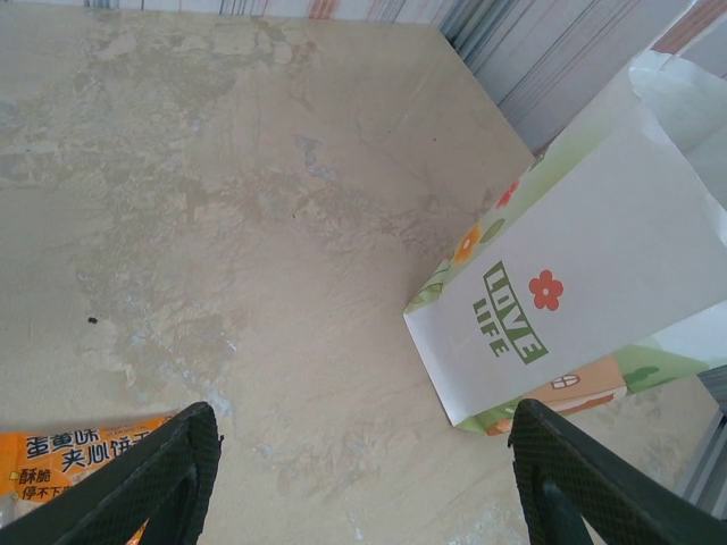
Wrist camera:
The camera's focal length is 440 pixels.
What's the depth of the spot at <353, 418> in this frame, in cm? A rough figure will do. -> About 35 cm.
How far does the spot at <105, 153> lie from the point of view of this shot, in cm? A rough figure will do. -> It's about 36 cm away.
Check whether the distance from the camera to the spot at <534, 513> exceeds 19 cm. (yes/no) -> No.
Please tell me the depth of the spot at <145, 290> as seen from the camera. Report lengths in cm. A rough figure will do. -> 32 cm, roughly.
